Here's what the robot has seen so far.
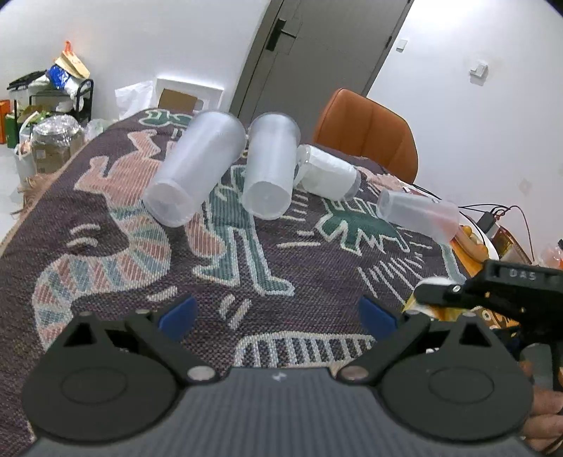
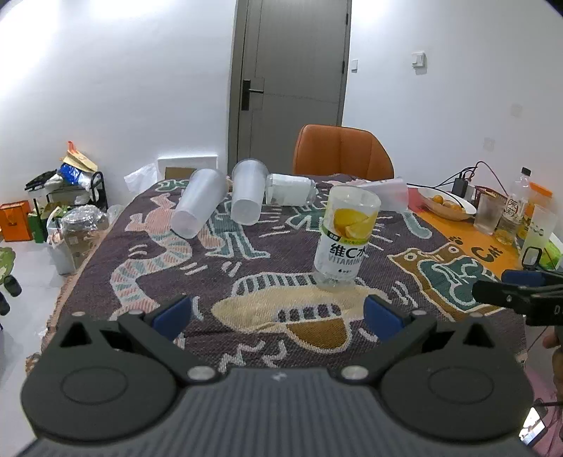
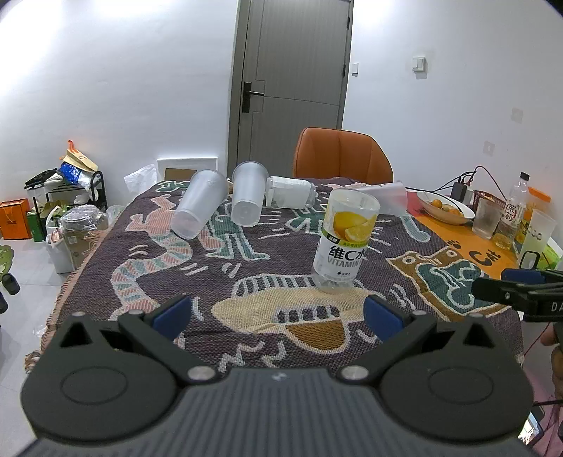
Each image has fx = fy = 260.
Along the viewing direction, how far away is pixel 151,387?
~4.9 cm

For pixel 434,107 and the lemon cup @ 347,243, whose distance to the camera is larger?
pixel 434,107

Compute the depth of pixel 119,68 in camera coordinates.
~131.4 cm

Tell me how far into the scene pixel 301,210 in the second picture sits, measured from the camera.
~55.4 cm

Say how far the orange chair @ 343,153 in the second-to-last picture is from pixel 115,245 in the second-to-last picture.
~95.4 cm

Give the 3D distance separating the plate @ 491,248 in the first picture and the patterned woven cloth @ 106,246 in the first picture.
~84.0 cm

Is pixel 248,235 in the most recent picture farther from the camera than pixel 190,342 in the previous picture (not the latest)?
yes

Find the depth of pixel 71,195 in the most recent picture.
~147.3 cm

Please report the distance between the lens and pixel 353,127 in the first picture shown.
~81.9 cm

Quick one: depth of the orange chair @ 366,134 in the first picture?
~86.6 cm

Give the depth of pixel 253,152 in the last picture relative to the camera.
~187.6 cm

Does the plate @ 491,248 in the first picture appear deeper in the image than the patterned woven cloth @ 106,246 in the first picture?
yes

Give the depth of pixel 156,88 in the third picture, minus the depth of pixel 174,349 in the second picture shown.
140.9 cm

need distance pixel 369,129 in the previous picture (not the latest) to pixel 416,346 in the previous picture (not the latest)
~175.1 cm

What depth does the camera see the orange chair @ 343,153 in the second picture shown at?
~106.2 cm

